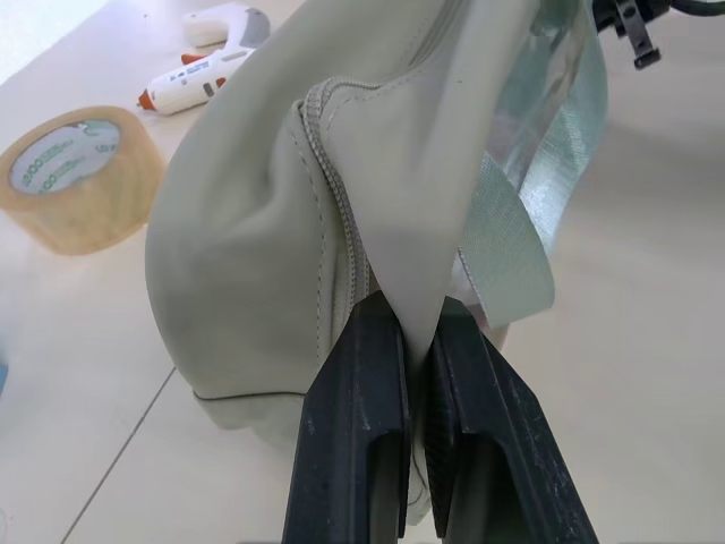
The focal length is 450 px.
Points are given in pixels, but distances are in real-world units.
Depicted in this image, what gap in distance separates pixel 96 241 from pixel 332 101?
0.267 meters

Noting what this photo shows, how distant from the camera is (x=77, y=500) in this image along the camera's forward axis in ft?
0.682

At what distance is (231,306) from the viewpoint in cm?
10.5

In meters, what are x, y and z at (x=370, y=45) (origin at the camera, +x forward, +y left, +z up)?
(0.125, -0.002, 0.065)

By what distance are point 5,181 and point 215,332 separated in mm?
282

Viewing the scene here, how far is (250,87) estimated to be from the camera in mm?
112

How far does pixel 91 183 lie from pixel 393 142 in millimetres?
266

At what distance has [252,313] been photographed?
106 mm

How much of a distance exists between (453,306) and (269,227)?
4.4cm

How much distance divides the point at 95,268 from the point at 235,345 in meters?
0.234

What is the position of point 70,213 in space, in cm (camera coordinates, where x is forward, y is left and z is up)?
(28.2, 18.7, 3.9)

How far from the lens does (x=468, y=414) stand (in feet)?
0.203

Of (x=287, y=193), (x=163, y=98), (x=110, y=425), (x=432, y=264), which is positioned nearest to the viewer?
(x=432, y=264)

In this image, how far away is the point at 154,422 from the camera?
0.224 m

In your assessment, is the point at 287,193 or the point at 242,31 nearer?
the point at 287,193

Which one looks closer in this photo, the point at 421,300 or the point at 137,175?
the point at 421,300

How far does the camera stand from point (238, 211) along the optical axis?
0.331 ft

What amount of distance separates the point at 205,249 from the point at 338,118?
0.040 metres

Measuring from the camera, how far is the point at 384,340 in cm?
6.8

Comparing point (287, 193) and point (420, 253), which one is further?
point (287, 193)

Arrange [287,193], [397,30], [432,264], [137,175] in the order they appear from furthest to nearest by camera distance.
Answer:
[137,175]
[397,30]
[287,193]
[432,264]

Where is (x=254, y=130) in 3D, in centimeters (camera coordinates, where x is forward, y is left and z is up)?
(10.7, 2.6, 3.5)

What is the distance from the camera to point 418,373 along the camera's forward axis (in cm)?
7.3
